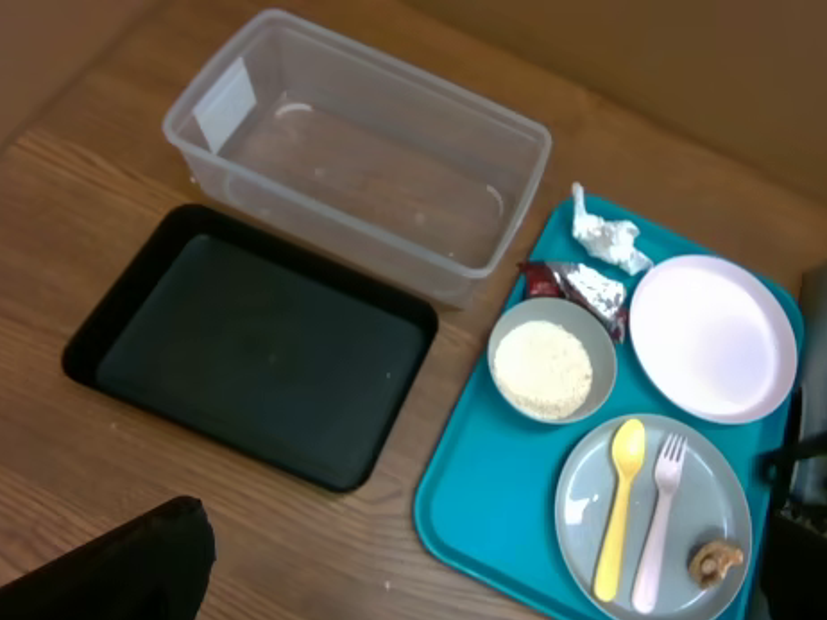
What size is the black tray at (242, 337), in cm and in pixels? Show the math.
Physical span ≈ 27.5 cm
Edges: (115, 283), (400, 405)
Span in the image = √((400 − 115)² + (405 − 283)²) = 310 px
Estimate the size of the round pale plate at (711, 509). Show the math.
Physical span ≈ 18.8 cm
Edges: (575, 446), (730, 601)
Span in the image = √((730 − 575)² + (601 − 446)²) = 219 px
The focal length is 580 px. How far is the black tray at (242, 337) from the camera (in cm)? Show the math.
Distance = focal length × physical span ÷ span in the image = 580 × 27.5 ÷ 310 = 51.5 cm
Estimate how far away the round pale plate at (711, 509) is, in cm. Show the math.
Distance = focal length × physical span ÷ span in the image = 580 × 18.8 ÷ 219 = 49.8 cm
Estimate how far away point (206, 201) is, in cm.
58.2
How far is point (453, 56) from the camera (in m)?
0.72
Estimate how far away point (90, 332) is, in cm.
49.9
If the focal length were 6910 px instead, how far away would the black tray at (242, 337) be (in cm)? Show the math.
Distance = focal length × physical span ÷ span in the image = 6910 × 27.5 ÷ 310 = 613.0 cm
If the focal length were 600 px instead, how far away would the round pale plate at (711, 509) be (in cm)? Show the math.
Distance = focal length × physical span ÷ span in the image = 600 × 18.8 ÷ 219 = 51.5 cm
